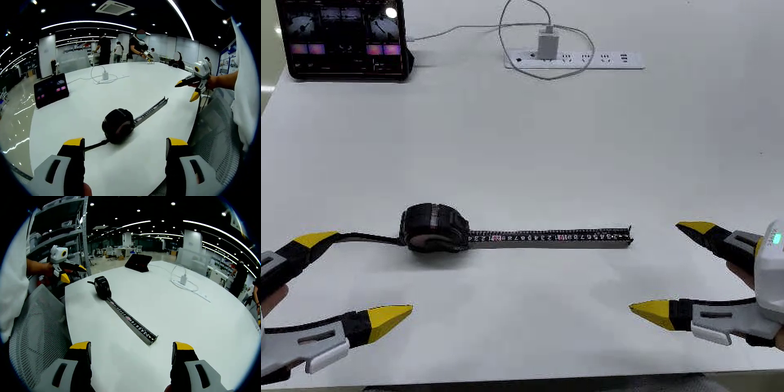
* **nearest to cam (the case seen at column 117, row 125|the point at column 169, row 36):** case seen at column 117, row 125
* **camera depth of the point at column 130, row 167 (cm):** 15.9
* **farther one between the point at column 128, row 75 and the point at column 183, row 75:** point at column 183, row 75
